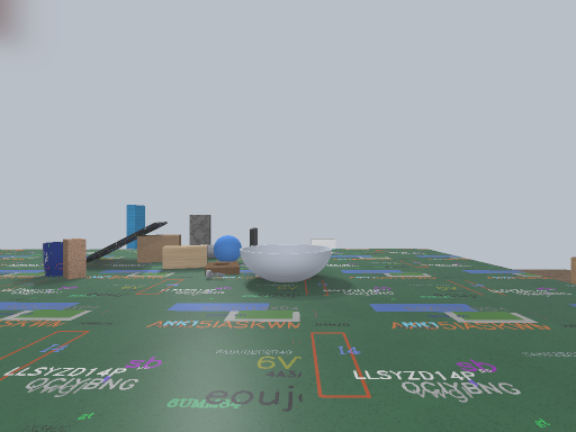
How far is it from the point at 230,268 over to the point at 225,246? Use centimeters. 11 cm
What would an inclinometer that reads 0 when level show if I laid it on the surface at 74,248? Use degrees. 90 deg
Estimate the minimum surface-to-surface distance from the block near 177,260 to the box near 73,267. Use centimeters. 13 cm
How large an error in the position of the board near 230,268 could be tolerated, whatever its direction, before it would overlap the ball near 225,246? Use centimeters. 3 cm
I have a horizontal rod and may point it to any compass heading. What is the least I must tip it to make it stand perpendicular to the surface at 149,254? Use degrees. 0 deg
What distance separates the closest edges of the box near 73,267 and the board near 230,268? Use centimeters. 21 cm
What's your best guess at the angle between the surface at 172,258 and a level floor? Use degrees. 90 deg
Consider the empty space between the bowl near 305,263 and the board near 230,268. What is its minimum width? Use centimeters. 3 cm
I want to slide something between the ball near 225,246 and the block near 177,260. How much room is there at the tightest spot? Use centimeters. 2 cm
